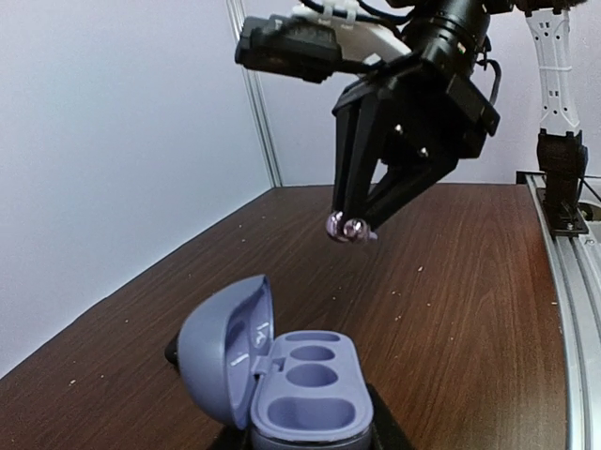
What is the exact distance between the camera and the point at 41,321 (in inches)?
16.77

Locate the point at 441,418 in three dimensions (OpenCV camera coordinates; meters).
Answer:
(0.108, 0.150, 0.211)

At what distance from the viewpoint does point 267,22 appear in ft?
0.428

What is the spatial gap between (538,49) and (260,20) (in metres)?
0.444

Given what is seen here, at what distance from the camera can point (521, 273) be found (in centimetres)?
34.3

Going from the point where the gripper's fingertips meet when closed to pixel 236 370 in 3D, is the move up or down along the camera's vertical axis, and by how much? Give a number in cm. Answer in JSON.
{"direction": "up", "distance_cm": 2.2}

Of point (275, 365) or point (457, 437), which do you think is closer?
point (275, 365)

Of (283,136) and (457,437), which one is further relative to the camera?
(283,136)

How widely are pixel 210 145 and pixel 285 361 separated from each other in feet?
2.588

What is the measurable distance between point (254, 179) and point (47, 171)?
1.944 feet

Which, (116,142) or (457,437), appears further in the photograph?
(116,142)

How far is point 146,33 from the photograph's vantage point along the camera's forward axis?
1.883 feet

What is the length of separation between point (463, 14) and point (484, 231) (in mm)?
377

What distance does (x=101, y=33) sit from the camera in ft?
1.580

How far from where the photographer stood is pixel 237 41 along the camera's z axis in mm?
816

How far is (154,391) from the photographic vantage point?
294 mm

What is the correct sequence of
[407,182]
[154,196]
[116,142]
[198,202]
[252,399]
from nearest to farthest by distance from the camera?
[252,399] → [407,182] → [116,142] → [154,196] → [198,202]

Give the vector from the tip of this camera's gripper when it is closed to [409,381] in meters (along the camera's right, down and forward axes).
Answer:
(0.091, 0.080, 0.162)

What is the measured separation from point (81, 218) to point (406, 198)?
0.596 meters

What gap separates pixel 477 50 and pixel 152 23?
0.748 metres

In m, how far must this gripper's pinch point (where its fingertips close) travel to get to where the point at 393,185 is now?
0.134

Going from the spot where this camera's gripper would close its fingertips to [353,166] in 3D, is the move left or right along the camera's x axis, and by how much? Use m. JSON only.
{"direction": "right", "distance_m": 0.023}

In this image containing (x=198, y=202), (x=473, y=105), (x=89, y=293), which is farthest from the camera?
(x=198, y=202)

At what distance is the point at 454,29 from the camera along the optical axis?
15.7cm

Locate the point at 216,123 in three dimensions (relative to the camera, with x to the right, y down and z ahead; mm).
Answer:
(-249, -301, 791)

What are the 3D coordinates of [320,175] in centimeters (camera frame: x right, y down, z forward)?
(3.6, -17.5, 92.6)

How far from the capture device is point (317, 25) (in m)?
0.137
